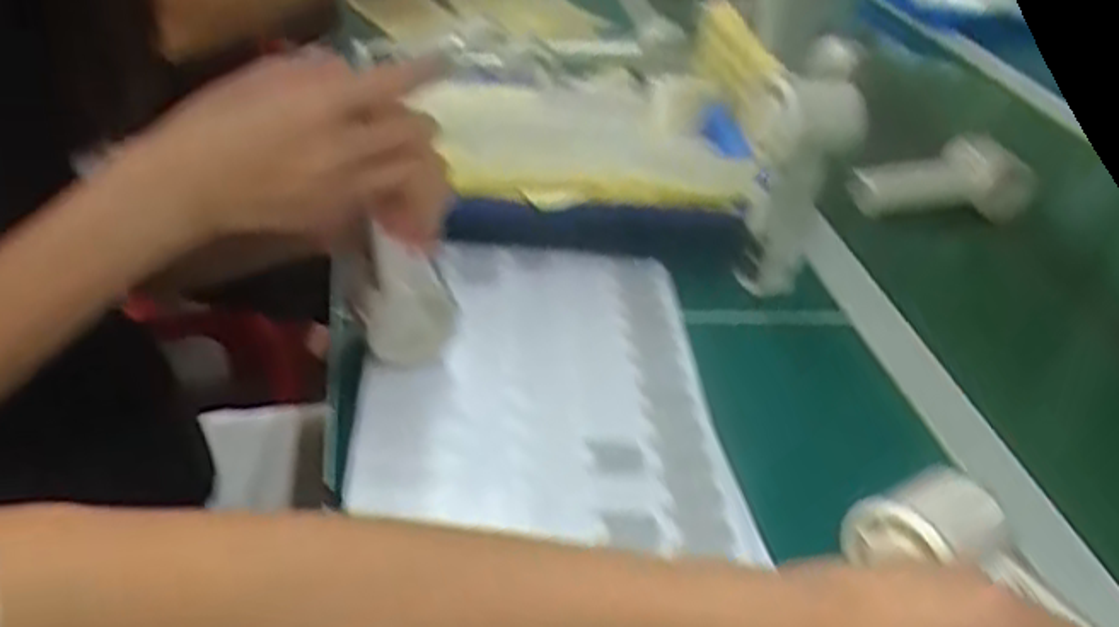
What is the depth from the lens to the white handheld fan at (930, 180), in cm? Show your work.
Opposite edges: (852, 173), (1037, 181)
Real size across the line of sight ≈ 16.2 cm
Size in pixels = sqrt((1037 - 852)^2 + (181 - 173)^2) = 185 px
Focal length ≈ 1010 px
Distance from the camera = focal length * real size / size in pixels = 1010 * 16.2 / 185 = 88.4 cm
